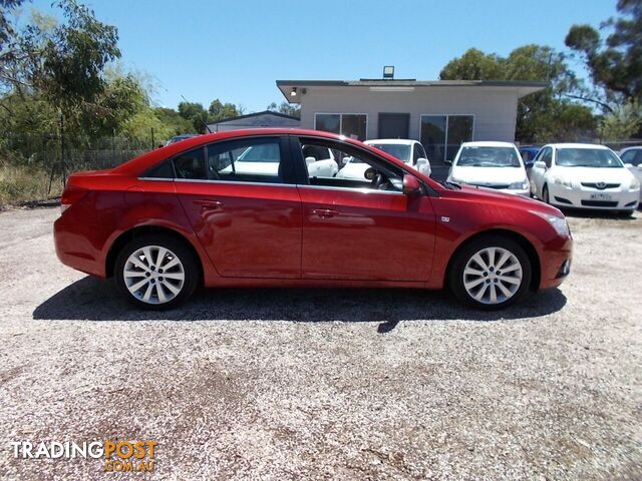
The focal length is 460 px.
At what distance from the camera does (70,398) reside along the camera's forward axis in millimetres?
2691

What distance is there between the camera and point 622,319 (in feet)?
13.1

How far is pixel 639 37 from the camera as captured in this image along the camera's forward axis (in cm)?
3697

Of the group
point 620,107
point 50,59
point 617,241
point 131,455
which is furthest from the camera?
point 620,107

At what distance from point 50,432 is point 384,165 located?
3025 mm

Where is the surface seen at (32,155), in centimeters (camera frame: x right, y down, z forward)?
(-741, -218, 1172)

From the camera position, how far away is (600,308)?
426 centimetres

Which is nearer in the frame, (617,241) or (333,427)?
(333,427)

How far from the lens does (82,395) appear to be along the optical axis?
272 cm

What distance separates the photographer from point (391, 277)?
3.96 meters

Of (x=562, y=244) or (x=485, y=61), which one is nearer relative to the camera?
(x=562, y=244)

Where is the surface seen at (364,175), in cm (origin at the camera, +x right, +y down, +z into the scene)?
(41, -61, 427)

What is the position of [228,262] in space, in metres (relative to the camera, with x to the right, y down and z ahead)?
(-0.80, 0.18, 3.91)

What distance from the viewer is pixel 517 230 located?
12.9 ft

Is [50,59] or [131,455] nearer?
[131,455]

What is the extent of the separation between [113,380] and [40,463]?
2.45ft

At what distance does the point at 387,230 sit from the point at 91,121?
10209 mm

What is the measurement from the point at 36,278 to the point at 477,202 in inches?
183

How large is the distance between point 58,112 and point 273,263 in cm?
1028

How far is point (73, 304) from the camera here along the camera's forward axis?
13.8 ft

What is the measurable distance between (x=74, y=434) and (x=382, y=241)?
100 inches

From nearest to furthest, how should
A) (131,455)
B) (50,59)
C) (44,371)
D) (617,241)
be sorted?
(131,455)
(44,371)
(617,241)
(50,59)

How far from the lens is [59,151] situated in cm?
1188
